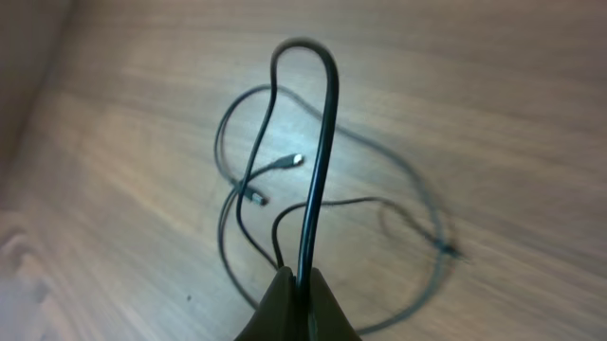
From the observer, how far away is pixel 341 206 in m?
0.309

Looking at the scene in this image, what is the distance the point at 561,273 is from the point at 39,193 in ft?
2.704

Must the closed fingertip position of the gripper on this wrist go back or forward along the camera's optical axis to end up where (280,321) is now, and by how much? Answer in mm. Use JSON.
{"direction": "back", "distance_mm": 33}

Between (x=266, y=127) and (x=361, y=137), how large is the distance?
12.1 cm

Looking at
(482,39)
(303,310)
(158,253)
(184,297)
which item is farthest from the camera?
(158,253)

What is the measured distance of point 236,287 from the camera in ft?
1.158

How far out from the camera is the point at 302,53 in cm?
36.3

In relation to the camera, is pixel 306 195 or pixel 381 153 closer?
pixel 381 153

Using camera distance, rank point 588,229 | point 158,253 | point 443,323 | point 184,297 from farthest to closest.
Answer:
point 158,253, point 184,297, point 443,323, point 588,229

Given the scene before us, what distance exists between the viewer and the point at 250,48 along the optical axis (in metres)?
0.404

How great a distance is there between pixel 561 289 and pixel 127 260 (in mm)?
504

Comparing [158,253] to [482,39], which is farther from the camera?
[158,253]

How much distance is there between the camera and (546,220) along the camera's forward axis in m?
0.230

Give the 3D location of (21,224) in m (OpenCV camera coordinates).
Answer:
(-0.584, 0.114, 0.637)

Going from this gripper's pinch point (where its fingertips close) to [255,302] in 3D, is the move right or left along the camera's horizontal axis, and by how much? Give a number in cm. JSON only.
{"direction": "left", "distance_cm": 4.9}

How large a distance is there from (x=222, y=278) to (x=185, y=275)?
62 millimetres

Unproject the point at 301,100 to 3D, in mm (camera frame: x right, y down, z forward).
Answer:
(1, -79, 353)

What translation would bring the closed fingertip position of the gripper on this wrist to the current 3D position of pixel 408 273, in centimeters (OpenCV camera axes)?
(9.5, 5.6, 17.4)

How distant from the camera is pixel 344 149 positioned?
31.7 centimetres

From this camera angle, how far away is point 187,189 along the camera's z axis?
41.6cm

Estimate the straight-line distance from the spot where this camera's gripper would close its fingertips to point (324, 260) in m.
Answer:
0.221

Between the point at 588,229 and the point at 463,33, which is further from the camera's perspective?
the point at 463,33

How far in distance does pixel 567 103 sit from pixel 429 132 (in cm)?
10.1

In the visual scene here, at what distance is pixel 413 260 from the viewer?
0.269 m

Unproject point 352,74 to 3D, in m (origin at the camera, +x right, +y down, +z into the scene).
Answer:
(0.055, -0.102, 0.327)

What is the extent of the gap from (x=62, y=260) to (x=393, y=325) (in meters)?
0.570

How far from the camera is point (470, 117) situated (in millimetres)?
266
